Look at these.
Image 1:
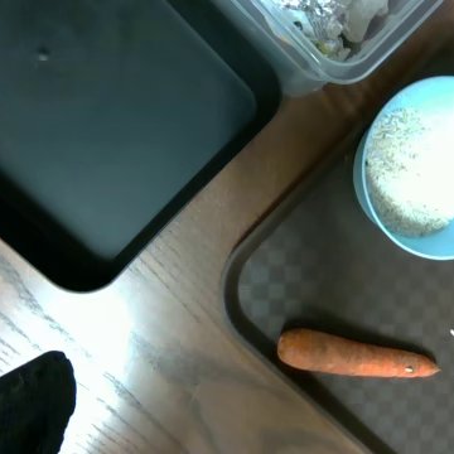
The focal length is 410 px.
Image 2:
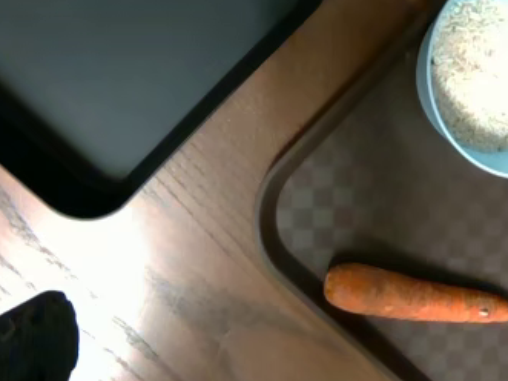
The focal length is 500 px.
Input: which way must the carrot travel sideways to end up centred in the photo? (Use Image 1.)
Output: Left.
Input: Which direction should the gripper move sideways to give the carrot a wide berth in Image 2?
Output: Left.
